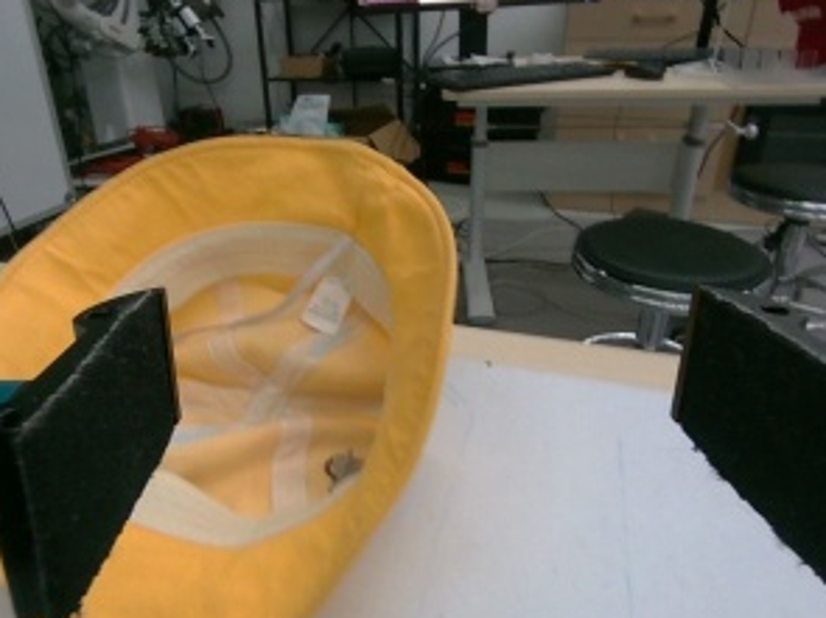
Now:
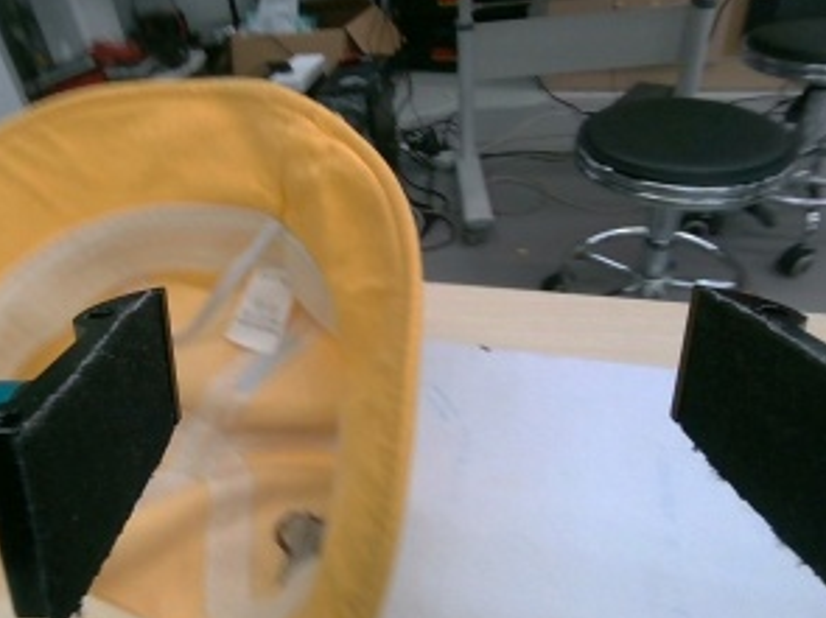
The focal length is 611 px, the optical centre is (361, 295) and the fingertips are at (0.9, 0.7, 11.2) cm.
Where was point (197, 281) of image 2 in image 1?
[275, 283]
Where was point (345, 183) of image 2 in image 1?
[405, 208]
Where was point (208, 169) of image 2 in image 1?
[302, 198]
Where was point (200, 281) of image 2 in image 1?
[278, 283]
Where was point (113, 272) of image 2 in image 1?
[217, 271]
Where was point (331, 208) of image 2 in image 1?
[394, 224]
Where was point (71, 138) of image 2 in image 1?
[207, 169]
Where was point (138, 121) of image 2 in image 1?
[256, 162]
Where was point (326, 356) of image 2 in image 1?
[374, 341]
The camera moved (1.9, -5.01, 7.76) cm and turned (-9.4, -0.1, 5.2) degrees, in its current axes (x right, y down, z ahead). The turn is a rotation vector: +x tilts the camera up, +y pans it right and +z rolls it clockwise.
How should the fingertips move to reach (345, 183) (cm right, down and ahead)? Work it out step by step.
Same point in image 1: (405, 208)
Lens distortion: small
Corrected for the turn = (405, 208) rotated by (9.4, 0.1, -5.2) degrees = (395, 99)
Parallax in y = 99 − 183 = -84 px
Pixels from centre = 99 − 295 = -196 px
Depth = (focal length × move down − pixels from centre × move ahead) / parallax = (611 × (-5.01) − (-196) × 7.76) / (-84) = (-3061.11 − (-1520.96)) / (-84) = -1540.15 / (-84) = 18.3 cm
Right of the camera = (x − centre x) × depth / focal length = (345 − 361) × 18.3 / 611 = -0.5 cm
Down from the camera = (y − centre y) × depth / focal length = (183 − 295) × 18.3 / 611 = -3.4 cm
From the fingertips = (right, down, depth) − fingertips = (-0.5, -3.4, 18.3) − (0.9, 0.7, 11.2) = (-1.4, -4.1, 7.1) cm
Between the fingers? no
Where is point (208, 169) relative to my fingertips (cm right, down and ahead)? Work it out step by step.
Same point in image 1: (302, 198)
Lens distortion: small
Corrected for the turn = (302, 198) rotated by (9.4, 0.1, -5.2) degrees = (287, 98)
Parallax in x = 287 − 208 = 79 px
Pixels from centre = 287 − 361 = -74 px
Depth = (focal length × move right − pixels from centre × move ahead) / parallax = (611 × 1.9 − (-74) × 7.76) / 79 = (1160.9 − (-574.24)) / 79 = 1735.14 / 79 = 22.0 cm
Right of the camera = (x − centre x) × depth / focal length = (208 − 361) × 22.0 / 611 = -5.5 cm
Down from the camera = (y − centre y) × depth / focal length = (169 − 295) × 22.0 / 611 = -4.5 cm
From the fingertips = (right, down, depth) − fingertips = (-5.5, -4.5, 22.0) − (0.9, 0.7, 11.2) = (-6.4, -5.2, 10.8) cm
Between the fingers? no
